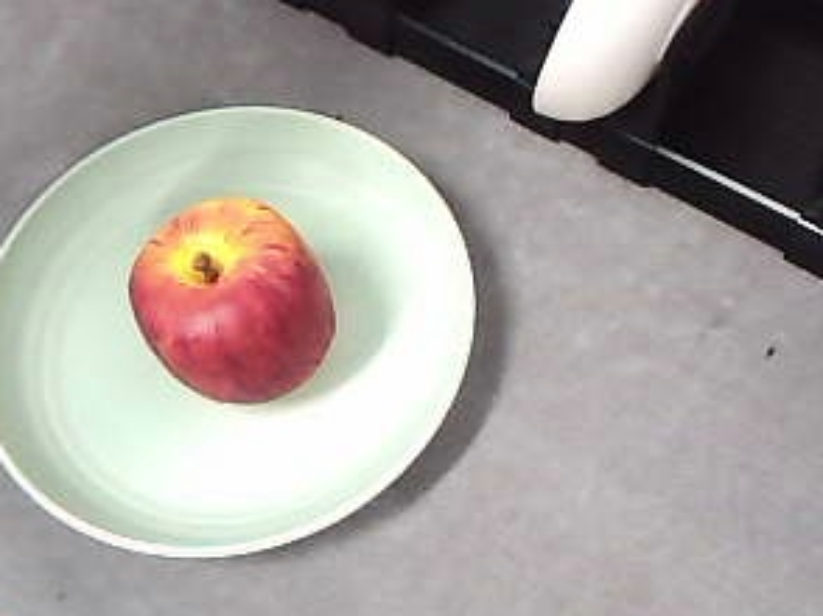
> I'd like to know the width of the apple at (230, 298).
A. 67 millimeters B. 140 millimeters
A
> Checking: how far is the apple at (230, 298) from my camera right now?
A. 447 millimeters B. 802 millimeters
A
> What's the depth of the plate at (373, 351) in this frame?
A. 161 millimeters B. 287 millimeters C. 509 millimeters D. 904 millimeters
C
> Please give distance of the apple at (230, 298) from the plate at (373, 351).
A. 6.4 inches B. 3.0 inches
B
